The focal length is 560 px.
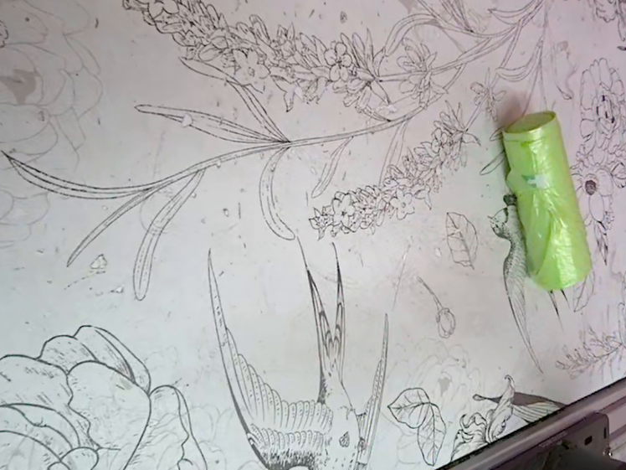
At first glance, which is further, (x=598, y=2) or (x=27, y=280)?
(x=598, y=2)

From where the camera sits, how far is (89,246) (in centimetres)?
27.0

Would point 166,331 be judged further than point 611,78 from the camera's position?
No

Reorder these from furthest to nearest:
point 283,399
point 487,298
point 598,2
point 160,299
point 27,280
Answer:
point 598,2, point 487,298, point 283,399, point 160,299, point 27,280

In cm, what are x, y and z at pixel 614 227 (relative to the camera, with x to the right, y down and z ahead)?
(32.8, -0.8, 56.6)

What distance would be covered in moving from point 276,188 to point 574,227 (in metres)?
0.260

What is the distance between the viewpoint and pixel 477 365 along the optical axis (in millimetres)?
428

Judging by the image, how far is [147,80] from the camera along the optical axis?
0.927 ft

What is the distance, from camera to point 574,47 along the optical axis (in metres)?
0.515

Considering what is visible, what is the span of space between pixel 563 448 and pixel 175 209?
15.10 inches

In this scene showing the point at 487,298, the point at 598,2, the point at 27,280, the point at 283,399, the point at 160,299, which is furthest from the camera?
the point at 598,2

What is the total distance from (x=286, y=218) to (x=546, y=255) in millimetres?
236

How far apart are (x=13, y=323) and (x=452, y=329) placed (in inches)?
10.77

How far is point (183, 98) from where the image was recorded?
292 millimetres

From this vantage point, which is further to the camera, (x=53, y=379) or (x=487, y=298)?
(x=487, y=298)

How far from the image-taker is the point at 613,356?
1.864ft

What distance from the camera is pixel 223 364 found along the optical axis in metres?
0.306

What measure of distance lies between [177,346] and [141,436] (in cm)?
4.1

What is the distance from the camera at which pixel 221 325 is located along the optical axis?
12.03 inches

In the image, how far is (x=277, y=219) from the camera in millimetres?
323

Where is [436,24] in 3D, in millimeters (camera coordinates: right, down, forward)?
(90, -143, 397)

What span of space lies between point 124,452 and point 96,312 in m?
0.062

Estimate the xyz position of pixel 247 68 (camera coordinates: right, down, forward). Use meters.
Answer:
(-0.033, -0.083, 0.311)
